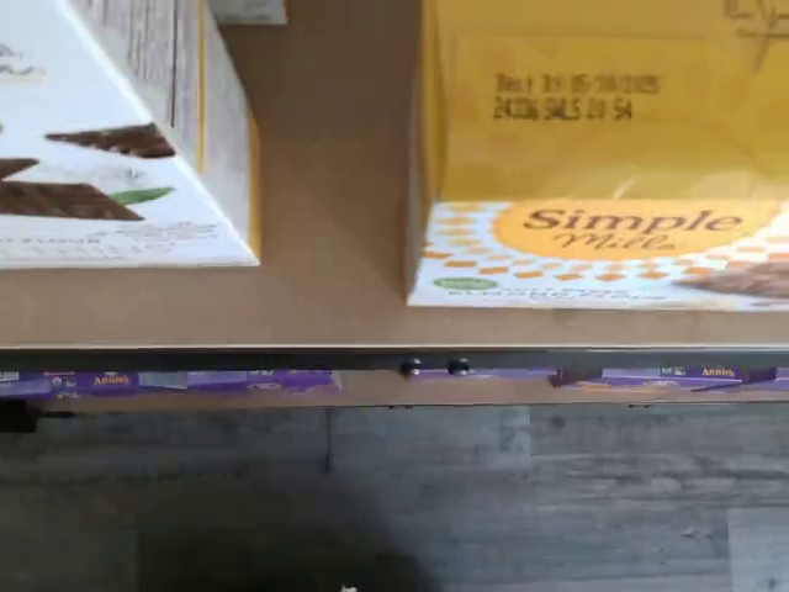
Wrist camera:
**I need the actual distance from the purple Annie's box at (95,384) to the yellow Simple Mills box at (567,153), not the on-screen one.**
662 millimeters

